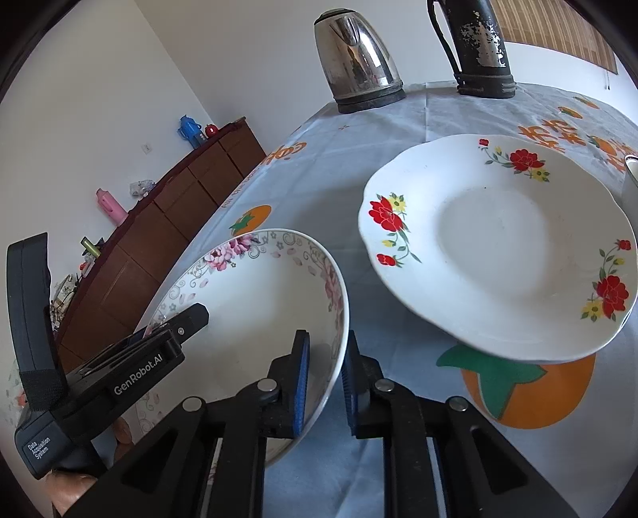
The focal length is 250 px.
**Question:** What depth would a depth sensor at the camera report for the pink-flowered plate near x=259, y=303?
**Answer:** That's 18 centimeters.

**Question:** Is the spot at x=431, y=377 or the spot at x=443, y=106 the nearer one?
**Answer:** The nearer one is the spot at x=431, y=377.

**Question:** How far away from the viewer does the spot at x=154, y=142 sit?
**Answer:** Roughly 162 centimeters from the viewpoint.

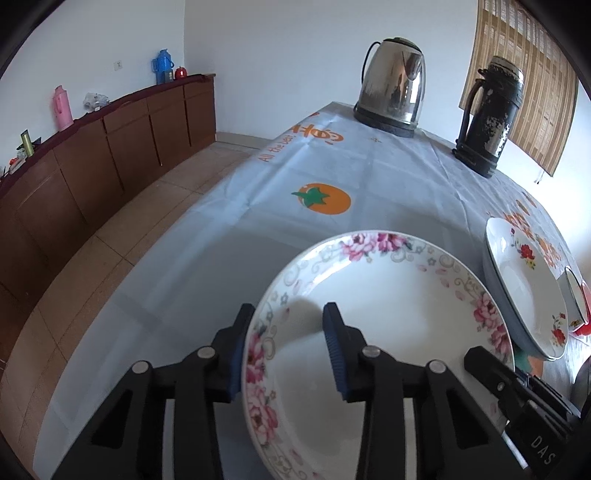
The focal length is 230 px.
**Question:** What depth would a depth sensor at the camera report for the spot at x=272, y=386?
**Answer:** That's 10 centimeters.

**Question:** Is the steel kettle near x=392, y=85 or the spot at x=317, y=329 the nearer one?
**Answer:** The nearer one is the spot at x=317, y=329.

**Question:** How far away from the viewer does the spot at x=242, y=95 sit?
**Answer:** Roughly 172 centimeters from the viewpoint.

